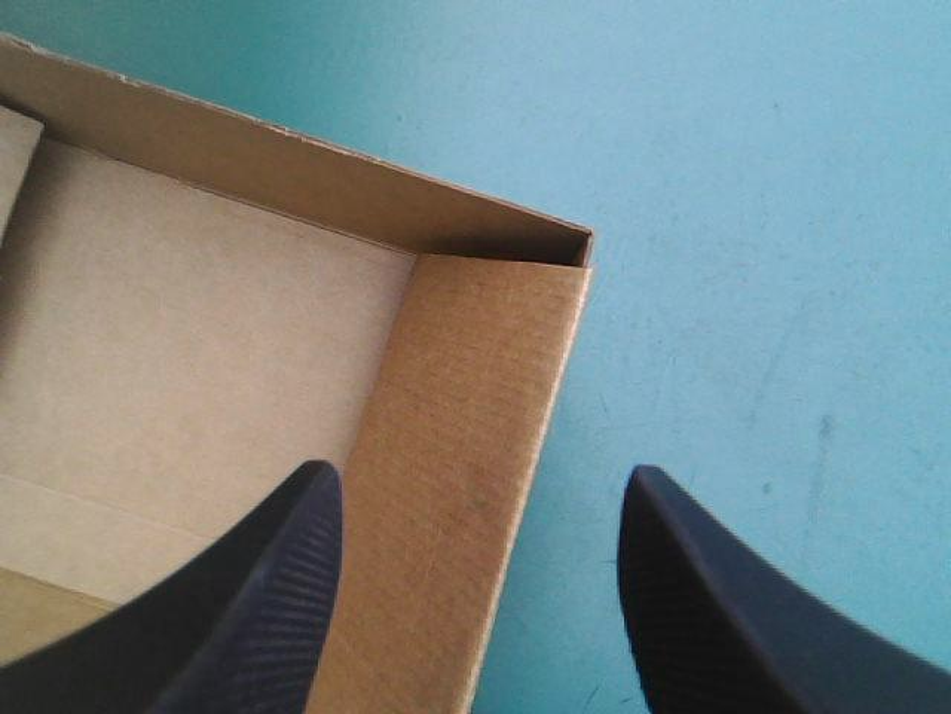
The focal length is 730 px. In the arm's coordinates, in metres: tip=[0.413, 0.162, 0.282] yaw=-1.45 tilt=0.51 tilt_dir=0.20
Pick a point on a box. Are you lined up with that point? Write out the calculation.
Box: pixel (242, 298)
Going straight down, the gripper lands at: (492, 462)
Gap right in the image ~ -0.105 m
Gap up in the image ~ 0.065 m
Image right, in the arm's axes = (cos(yaw), sin(yaw)) = (cos(-1.45), sin(-1.45)) = (0.121, -0.993)
Image up, in the arm's axes = (-sin(yaw), cos(yaw)) = (0.993, 0.121)
Move = gap right * image right + gap up * image up = -0.105 * (0.121, -0.993) + 0.065 * (0.993, 0.121) = (0.052, 0.112) m
Target = tip + move = (0.413, 0.162) + (0.052, 0.112) = (0.465, 0.274) m
Distance to move = sqrt(0.052**2 + 0.112**2) = 0.123 m
Lined up (within 0.02 m)? 0.123 >= 0.02, so no
